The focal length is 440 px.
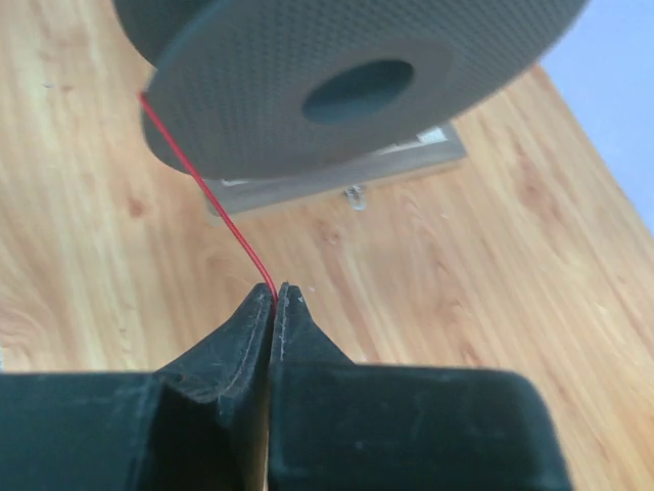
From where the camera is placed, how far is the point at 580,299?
1.634 feet

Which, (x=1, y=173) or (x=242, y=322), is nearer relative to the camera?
(x=242, y=322)

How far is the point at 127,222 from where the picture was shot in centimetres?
34.3

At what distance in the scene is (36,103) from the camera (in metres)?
0.35

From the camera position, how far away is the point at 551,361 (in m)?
0.45

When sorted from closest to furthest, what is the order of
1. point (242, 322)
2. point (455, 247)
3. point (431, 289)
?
point (242, 322) < point (431, 289) < point (455, 247)

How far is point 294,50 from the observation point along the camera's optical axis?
6.12 inches

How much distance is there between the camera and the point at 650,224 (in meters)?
0.59

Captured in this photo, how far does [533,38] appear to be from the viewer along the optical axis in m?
0.20

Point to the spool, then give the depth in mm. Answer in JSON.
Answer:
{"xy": [268, 92], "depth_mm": 179}

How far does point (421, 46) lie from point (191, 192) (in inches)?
9.93

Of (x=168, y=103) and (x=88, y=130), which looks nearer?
(x=168, y=103)

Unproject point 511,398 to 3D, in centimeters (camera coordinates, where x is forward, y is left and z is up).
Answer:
(3.5, -1.4, -1.2)

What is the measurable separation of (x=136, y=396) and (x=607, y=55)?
70.4 cm

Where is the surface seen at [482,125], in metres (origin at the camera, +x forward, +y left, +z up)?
(0.549, -0.188, 0.146)

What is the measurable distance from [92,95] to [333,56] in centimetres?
30.1

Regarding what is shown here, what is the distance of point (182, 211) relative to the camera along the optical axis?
36.4 centimetres

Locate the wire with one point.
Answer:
(207, 195)

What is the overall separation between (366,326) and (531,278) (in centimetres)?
20.8
